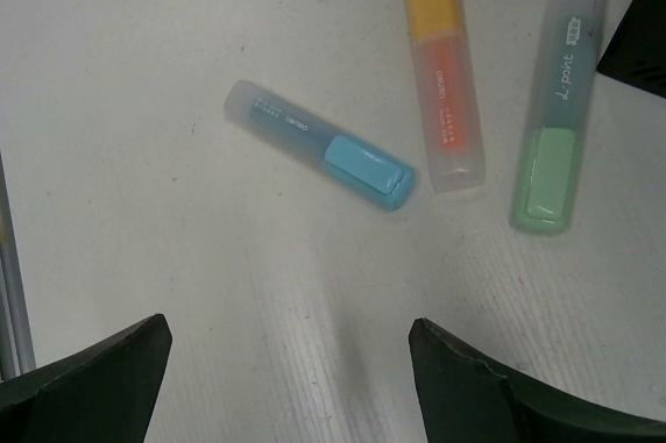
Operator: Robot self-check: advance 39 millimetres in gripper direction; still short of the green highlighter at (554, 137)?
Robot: Yes
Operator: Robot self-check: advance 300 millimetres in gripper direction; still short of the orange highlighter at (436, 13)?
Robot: No
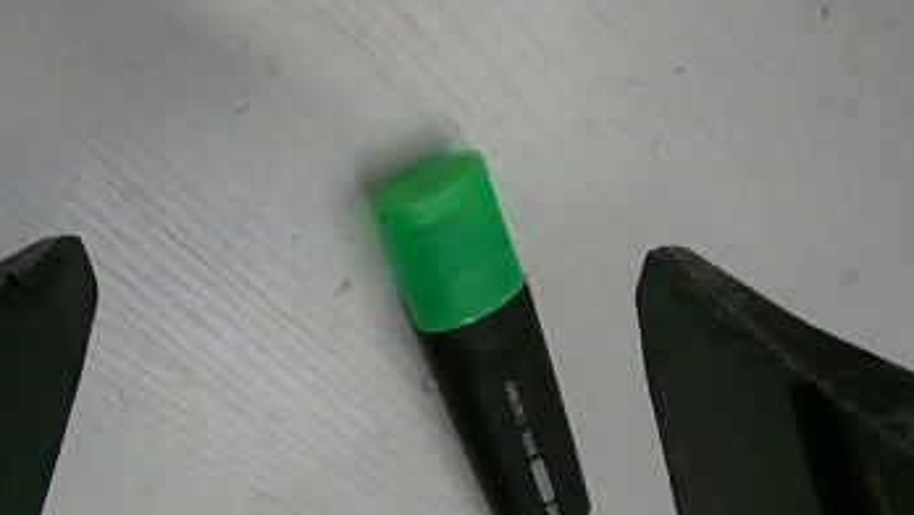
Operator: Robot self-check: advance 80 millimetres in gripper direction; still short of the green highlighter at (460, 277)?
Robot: No
